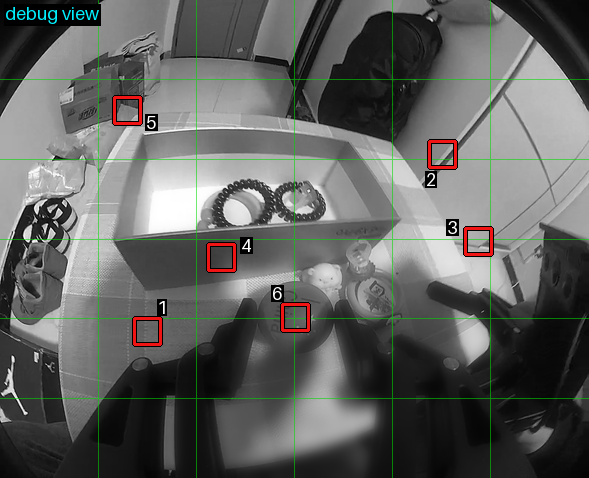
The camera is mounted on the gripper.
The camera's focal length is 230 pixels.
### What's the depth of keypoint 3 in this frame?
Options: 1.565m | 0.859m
0.859m

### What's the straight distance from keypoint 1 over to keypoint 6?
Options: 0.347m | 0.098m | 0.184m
0.098m

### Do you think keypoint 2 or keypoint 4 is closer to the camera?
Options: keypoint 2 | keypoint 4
keypoint 4

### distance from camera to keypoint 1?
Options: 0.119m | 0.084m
0.119m

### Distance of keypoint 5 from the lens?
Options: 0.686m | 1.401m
0.686m

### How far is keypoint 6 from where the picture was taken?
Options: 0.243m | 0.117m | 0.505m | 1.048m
0.117m

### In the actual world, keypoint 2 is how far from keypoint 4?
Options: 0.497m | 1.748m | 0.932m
0.497m

